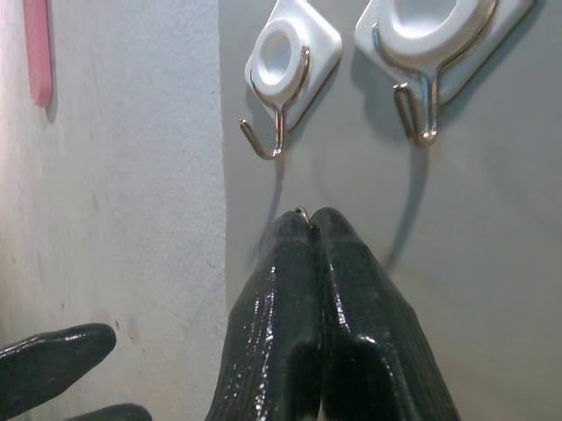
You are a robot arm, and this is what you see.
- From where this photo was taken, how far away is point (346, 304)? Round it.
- Approximately 0.06 meters.
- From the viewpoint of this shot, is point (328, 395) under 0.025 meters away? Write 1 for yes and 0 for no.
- 0
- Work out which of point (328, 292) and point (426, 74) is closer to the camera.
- Point (328, 292).
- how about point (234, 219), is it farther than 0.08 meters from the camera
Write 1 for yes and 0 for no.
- 1
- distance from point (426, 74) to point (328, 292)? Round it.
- Approximately 0.07 meters.
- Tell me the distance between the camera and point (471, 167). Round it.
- Approximately 0.09 meters.
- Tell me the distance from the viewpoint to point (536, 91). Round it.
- Approximately 0.08 meters.
